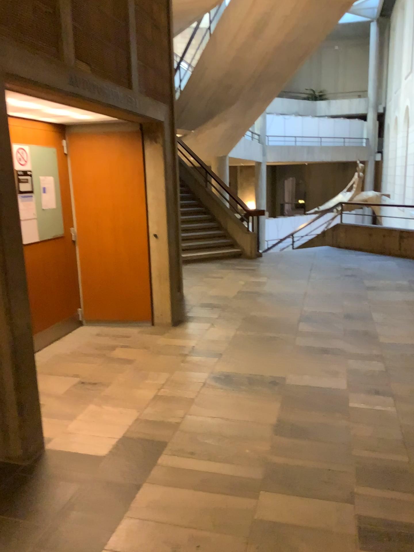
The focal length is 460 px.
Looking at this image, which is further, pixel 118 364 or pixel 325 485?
pixel 118 364

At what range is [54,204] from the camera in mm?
4488

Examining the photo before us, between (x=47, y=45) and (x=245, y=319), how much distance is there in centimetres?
312

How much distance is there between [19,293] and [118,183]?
7.73 feet

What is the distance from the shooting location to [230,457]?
2.55m

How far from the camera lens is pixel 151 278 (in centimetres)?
480

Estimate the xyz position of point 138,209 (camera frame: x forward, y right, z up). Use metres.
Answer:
(4.70, -0.70, 0.62)

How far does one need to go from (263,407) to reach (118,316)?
2.32 meters

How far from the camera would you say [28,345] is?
2.52 m

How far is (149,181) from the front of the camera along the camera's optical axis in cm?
459

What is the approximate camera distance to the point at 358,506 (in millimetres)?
2150

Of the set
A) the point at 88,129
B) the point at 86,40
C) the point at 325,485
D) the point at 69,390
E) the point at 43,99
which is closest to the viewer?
the point at 325,485

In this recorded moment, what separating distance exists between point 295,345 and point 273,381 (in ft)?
2.58

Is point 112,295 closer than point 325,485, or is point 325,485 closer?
point 325,485

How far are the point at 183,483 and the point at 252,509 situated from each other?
0.39m

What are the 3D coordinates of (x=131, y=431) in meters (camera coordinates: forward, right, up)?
(2.83, -0.46, -1.00)

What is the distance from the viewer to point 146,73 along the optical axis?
4805mm

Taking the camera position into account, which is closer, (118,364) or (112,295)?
(118,364)

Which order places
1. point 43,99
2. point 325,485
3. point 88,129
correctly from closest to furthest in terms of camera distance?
point 325,485 → point 43,99 → point 88,129

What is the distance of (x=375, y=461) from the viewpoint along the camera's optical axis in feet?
8.11

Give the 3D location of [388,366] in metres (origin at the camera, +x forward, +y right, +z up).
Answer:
(3.66, 1.46, -0.77)

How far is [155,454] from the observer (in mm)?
2592

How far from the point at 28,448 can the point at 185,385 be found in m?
1.22
